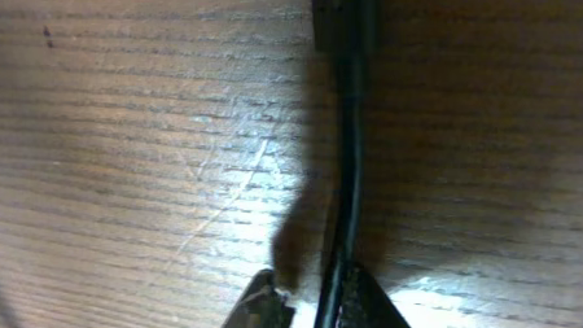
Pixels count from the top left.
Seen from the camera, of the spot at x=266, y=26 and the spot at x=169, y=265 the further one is the spot at x=169, y=265.
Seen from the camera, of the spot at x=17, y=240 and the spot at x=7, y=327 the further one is the spot at x=7, y=327.
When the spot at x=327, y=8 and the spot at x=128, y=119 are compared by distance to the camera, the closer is the spot at x=327, y=8.
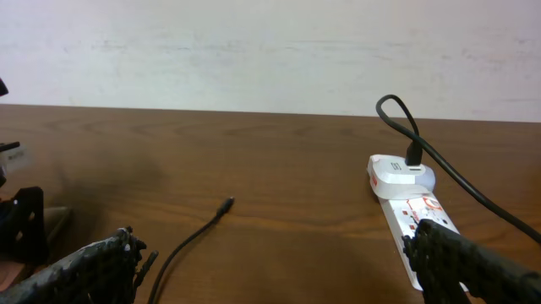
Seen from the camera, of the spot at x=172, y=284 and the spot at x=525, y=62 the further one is the spot at x=525, y=62.
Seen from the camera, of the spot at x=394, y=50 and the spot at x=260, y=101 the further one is the spot at x=260, y=101.
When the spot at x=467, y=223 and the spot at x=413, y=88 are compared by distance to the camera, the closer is the spot at x=467, y=223.
